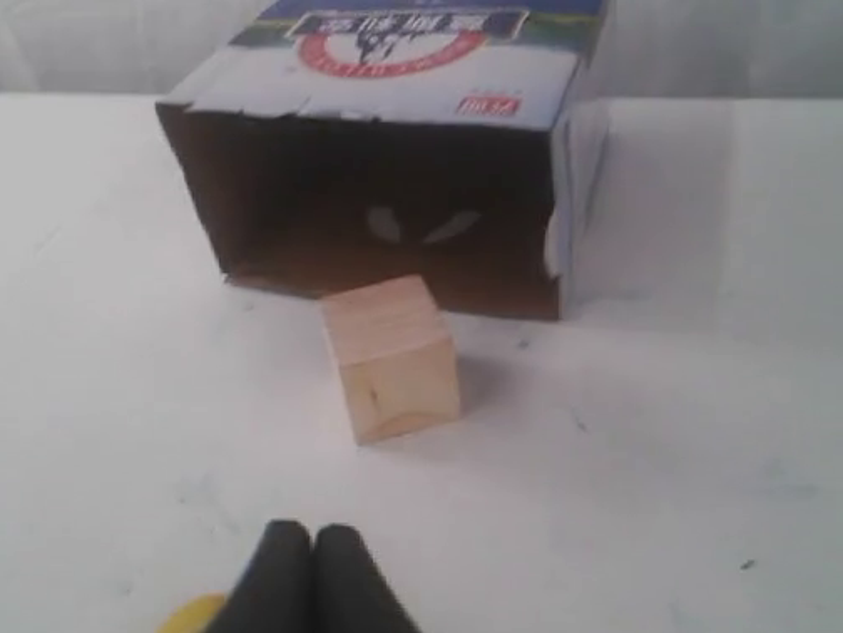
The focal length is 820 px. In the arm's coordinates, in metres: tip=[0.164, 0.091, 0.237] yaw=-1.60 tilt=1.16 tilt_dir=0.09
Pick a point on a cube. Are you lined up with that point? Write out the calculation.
Cube: pixel (392, 357)
Going straight down, the gripper lands: below the image
Offset right in the image ≈ -0.003 m
Offset up in the image ≈ 0.232 m
Image right, in the arm's axes = (cos(yaw), sin(yaw)) = (cos(-1.60), sin(-1.60)) = (-0.029, -1.000)
Image up, in the arm's axes = (-sin(yaw), cos(yaw)) = (1.000, -0.029)
Move = offset right × image right + offset up × image up = -0.003 × (-0.029, -1.000) + 0.232 × (1.000, -0.029) = (0.232, -0.004) m
Target = tip + move = (0.164, 0.091) + (0.232, -0.004) = (0.396, 0.087) m
Length of the move = √(0.232² + (-0.004)²) = 0.232 m
Lined up (within 0.02 m)? 0.232 ≥ 0.02, so no
